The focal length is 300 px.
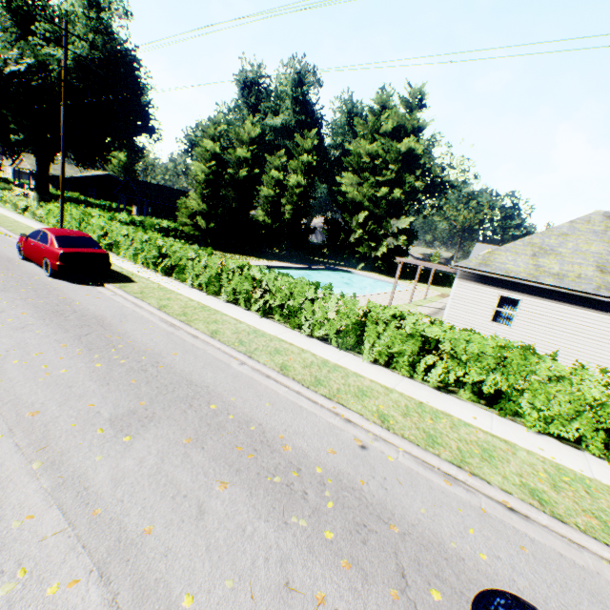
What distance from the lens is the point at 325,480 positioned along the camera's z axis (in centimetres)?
454

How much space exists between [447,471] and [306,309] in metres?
6.33

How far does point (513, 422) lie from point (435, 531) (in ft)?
15.3

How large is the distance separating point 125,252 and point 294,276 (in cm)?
1730

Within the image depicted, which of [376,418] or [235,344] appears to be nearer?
[376,418]

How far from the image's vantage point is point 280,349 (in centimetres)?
887

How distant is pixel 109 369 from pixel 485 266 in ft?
53.8

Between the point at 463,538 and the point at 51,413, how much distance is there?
20.5 ft

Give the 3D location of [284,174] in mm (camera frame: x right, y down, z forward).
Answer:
(-2576, -16356, 38344)

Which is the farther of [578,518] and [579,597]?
[578,518]

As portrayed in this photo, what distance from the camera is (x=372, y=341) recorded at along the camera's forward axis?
30.0 ft

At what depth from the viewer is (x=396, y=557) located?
3.62 m

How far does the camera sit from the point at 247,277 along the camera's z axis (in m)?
11.9

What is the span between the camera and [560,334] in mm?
14008

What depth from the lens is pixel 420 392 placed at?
7984mm

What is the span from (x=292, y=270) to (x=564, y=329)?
22.2 m

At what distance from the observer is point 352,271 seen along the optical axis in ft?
130

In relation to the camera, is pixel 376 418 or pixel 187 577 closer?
pixel 187 577

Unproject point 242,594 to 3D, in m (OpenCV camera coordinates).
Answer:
(-0.60, 2.80, 2.95)

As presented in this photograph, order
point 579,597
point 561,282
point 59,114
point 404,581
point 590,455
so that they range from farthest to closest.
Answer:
1. point 59,114
2. point 561,282
3. point 590,455
4. point 579,597
5. point 404,581

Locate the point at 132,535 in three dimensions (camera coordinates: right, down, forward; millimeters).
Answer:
(-1841, 2463, 3264)

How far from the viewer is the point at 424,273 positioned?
157ft

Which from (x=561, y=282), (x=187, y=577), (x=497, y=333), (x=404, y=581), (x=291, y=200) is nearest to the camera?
(x=187, y=577)
